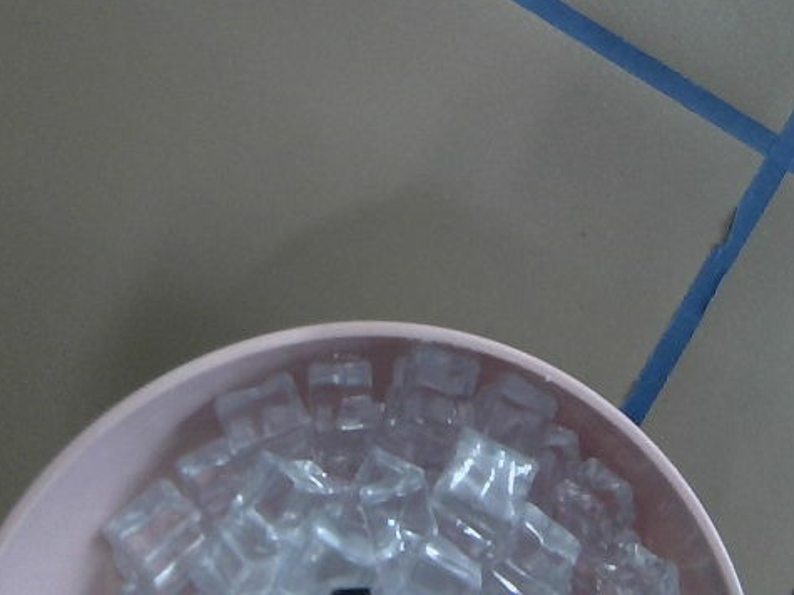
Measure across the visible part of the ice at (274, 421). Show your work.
Real size ≈ 2.4 cm
Edges: (228, 440), (304, 410)
Size in the image = √((304 - 228)² + (440 - 410)²) = 82 px
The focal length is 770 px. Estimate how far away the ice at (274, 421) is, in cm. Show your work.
Depth = focal length × real size / size in the image = 770 × 2.4 / 82 = 22.5 cm
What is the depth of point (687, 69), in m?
0.305
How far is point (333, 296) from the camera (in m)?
0.290
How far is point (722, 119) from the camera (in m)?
0.305
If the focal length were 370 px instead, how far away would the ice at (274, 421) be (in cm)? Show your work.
Depth = focal length × real size / size in the image = 370 × 2.4 / 82 = 10.8 cm
